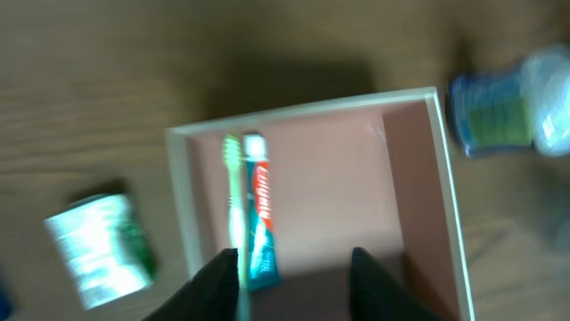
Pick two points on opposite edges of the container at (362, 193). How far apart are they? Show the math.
Actual span ≈ 20.5 cm
Edges: (185, 243), (455, 201)
Apparent span = sqrt((455 - 185)^2 + (243 - 201)^2) = 273 px
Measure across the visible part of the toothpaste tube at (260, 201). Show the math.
Actual span ≈ 14.9 cm
Edges: (259, 134), (263, 287)
Apparent span = sqrt((263 - 259)^2 + (287 - 134)^2) = 153 px
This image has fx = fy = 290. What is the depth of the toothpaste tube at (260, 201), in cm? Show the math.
Distance from the camera = focal length * actual span / apparent span = 290 * 14.9 / 153 = 28.2 cm
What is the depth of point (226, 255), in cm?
8.8
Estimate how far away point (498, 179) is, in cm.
31.7
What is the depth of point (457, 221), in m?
0.214
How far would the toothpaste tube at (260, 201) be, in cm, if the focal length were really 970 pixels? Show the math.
Distance from the camera = focal length * actual span / apparent span = 970 * 14.9 / 153 = 94.5 cm
